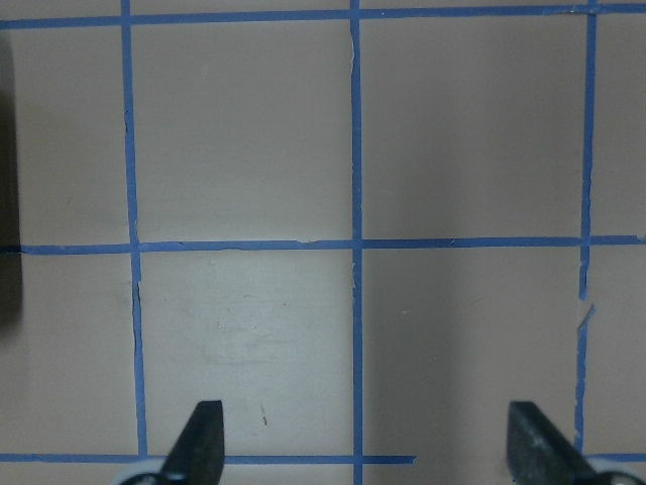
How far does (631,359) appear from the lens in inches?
19.94

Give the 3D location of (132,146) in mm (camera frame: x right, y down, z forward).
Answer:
(-206, -105, 500)

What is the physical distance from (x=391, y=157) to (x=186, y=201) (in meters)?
0.224

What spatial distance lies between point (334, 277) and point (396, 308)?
0.246ft

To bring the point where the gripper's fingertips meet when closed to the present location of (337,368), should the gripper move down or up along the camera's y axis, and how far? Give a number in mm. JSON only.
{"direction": "down", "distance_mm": 78}

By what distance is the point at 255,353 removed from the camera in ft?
1.688

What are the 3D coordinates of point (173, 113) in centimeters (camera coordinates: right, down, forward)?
(-16.2, -13.9, 49.7)

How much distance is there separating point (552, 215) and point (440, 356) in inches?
7.54

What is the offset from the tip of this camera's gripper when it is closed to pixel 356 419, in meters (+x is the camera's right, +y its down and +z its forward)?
(0.022, 0.136, 0.357)

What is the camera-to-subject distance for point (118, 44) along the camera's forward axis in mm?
493

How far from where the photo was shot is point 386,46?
48.7 centimetres

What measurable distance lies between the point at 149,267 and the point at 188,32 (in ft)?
0.826

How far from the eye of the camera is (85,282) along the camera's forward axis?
51.2 centimetres

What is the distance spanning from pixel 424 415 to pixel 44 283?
0.442 m

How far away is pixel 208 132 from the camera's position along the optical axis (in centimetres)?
49.8

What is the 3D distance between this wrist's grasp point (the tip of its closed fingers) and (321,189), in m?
0.359

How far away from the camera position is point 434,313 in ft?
1.663

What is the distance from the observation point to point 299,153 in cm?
49.7

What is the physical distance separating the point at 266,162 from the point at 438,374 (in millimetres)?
296

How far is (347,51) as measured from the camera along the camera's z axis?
19.22 inches

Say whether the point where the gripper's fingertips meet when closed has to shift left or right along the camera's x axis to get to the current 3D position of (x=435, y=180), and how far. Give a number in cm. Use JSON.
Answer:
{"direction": "right", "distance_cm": 10.4}

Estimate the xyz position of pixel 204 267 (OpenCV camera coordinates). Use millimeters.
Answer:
(-132, 25, 509)
